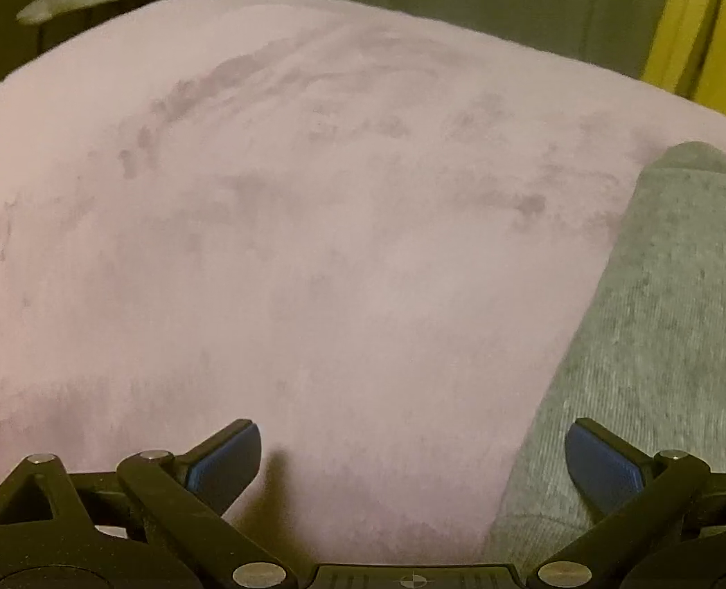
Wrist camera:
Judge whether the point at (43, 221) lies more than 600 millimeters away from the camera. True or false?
false
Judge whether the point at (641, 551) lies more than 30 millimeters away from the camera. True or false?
true
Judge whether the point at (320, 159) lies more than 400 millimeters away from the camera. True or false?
false
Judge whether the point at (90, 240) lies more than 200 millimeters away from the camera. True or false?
true
